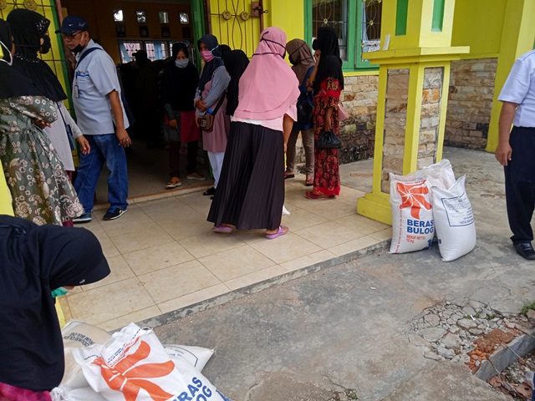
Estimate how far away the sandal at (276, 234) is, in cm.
311.4
